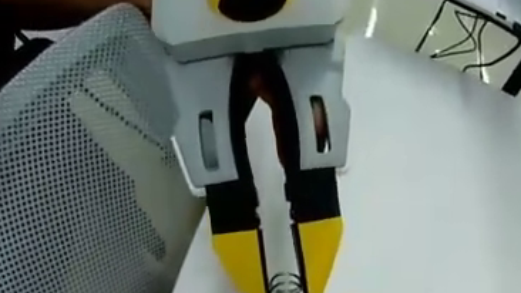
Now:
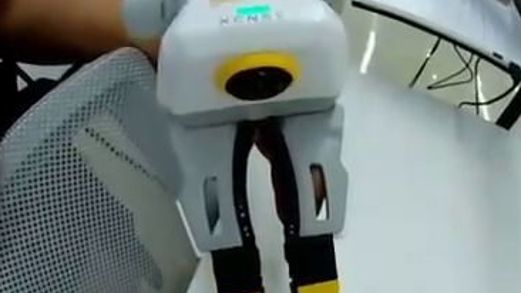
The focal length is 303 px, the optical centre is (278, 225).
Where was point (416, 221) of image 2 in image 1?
[424, 182]
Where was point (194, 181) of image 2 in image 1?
[189, 116]
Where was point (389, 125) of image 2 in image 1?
[393, 88]
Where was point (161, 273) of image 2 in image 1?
[162, 243]
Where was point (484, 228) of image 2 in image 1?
[493, 192]
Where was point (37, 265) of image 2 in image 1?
[29, 230]
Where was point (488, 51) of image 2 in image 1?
[491, 11]
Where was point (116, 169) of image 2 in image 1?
[110, 130]
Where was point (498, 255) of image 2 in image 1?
[508, 220]
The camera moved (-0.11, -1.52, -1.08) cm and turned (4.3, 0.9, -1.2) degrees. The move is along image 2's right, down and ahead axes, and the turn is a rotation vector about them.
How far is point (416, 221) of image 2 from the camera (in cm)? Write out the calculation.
Same point in image 1: (424, 182)
Lens distortion: too large to triangulate
Estimated depth ≈ 29.8 cm
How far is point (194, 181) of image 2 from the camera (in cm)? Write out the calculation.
Same point in image 1: (189, 116)
Lens distortion: too large to triangulate
Estimated depth ≈ 13.3 cm
